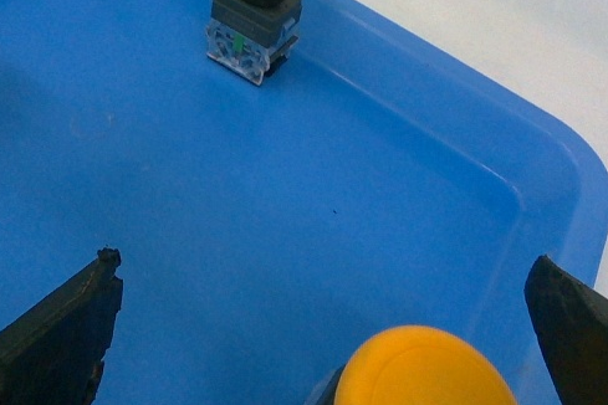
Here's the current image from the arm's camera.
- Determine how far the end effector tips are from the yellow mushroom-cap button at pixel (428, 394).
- 3.0 centimetres
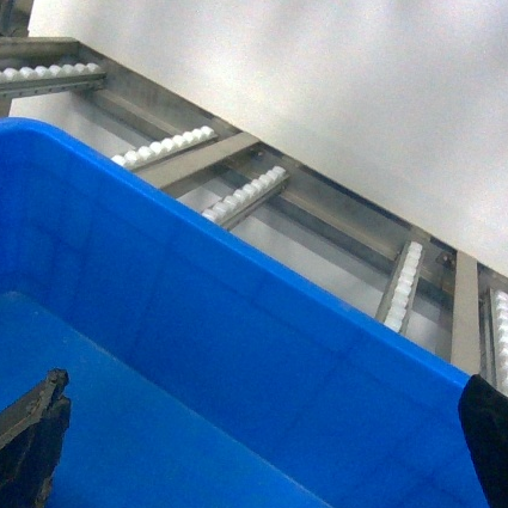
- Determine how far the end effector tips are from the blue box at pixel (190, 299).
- 23.8 centimetres
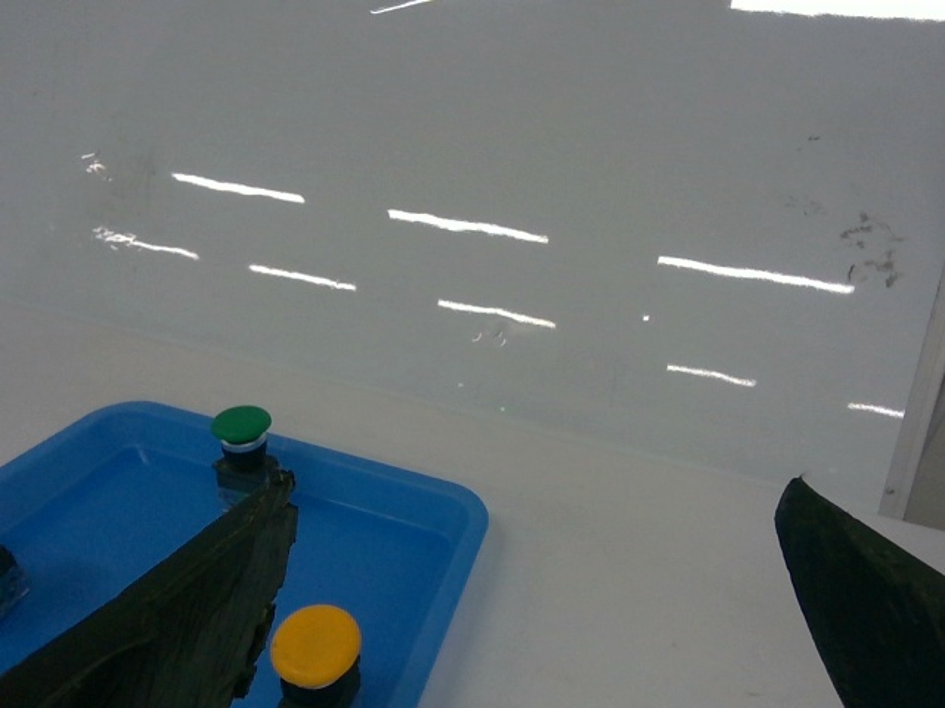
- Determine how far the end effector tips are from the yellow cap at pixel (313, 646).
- 19.7 centimetres
